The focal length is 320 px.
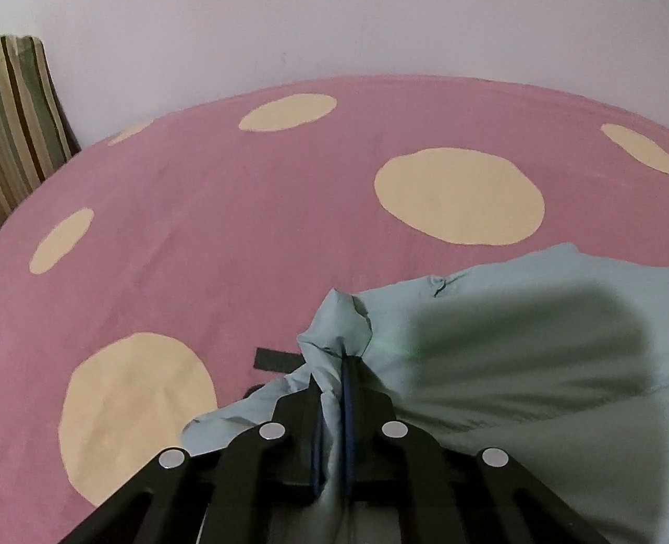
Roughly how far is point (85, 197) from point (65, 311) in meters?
0.23

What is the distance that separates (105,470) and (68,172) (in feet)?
2.09

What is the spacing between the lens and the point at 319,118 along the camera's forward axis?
0.985ft

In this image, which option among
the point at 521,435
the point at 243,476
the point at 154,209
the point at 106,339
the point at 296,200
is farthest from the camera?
the point at 154,209

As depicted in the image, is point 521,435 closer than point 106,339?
Yes

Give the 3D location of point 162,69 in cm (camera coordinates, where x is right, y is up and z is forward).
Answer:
(-30.8, 37.4, 44.5)

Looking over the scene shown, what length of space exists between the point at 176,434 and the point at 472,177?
0.22 m

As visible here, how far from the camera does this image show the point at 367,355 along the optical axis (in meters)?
0.12

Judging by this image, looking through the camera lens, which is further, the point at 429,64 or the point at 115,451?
the point at 429,64

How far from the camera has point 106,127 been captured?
0.56 m

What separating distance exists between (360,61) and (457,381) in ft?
1.46

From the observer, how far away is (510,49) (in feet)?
1.03

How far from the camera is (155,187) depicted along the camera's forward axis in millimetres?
274

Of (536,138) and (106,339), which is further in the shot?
(536,138)

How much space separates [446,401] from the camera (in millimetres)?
106

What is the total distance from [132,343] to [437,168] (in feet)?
0.72

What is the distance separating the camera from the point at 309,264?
0.17m

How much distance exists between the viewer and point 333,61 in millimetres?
402

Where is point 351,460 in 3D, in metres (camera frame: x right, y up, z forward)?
(0.004, -0.046, 0.070)

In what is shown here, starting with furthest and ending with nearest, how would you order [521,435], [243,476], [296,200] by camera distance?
1. [296,200]
2. [521,435]
3. [243,476]

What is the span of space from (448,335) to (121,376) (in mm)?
158

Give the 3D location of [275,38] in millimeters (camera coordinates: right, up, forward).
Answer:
(-86, 351, 387)

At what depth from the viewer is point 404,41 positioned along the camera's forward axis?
1.168 ft
